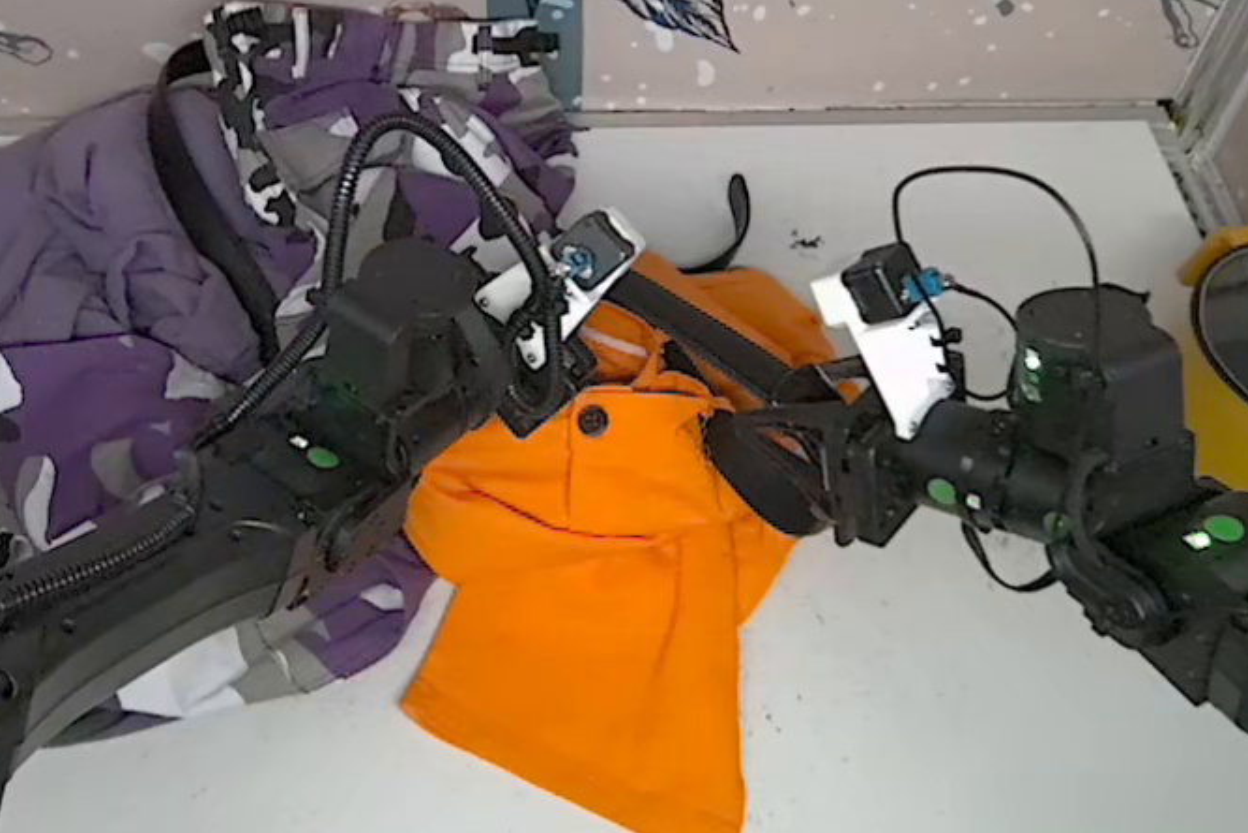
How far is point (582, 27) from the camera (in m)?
1.213
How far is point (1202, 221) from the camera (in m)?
1.189
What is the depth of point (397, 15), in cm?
119.4
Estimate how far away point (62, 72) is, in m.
1.223
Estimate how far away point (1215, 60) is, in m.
1.213
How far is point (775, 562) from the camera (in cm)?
93.2
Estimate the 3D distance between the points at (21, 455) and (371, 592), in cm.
25.7
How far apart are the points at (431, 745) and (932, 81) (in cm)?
76.2
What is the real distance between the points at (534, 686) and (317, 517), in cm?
35.0
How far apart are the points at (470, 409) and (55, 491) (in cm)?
34.3
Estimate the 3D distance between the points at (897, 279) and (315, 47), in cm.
61.7
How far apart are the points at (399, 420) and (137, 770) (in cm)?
38.6
